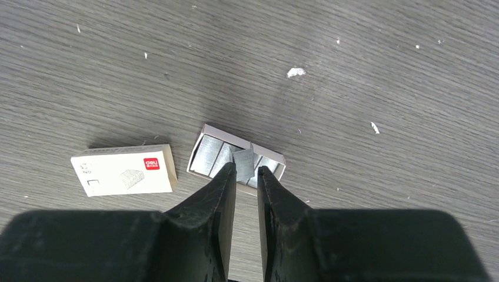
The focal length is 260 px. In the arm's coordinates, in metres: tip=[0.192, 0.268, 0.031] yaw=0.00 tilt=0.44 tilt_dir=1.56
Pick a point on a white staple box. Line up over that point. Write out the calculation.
White staple box: at (122, 170)
Where the gripper would land: (245, 166)
Error right in the picture ≈ -0.074 m
Error up in the picture ≈ -0.002 m
Picture right, in the arm's axes = (cos(yaw), sin(yaw)) = (cos(0.00), sin(0.00)) = (1.000, 0.000)
Picture up, in the arm's axes = (-sin(yaw), cos(yaw)) = (0.000, 1.000)
Move = error right × picture right + error up × picture up = -0.074 × (1.000, 0.000) + (-0.002) × (0.000, 1.000) = (-0.074, -0.002) m
Target = tip + move = (0.192, 0.268) + (-0.074, -0.002) = (0.118, 0.266) m
Length of the move = √((-0.074)² + (-0.002)²) = 0.074 m
Lined up before moving (within 0.02 m)? 0.074 ≥ 0.02, so no
